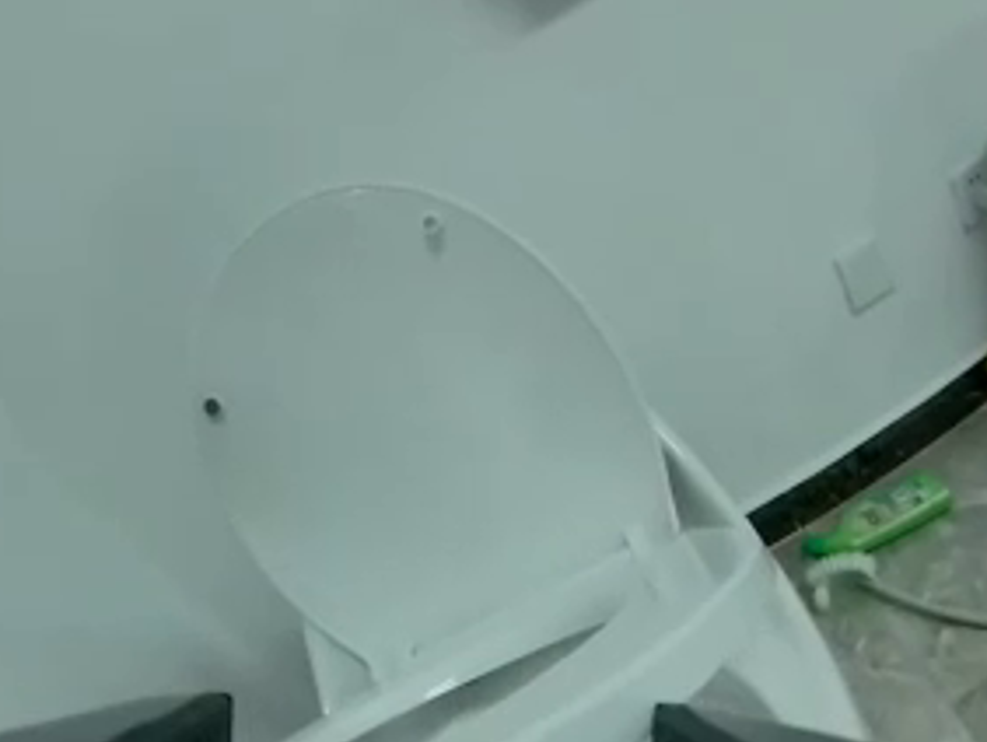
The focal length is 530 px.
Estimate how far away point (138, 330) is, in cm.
72.8
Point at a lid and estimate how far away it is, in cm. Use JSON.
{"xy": [432, 439], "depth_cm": 43.6}
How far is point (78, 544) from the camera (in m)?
0.821
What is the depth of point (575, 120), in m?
0.588
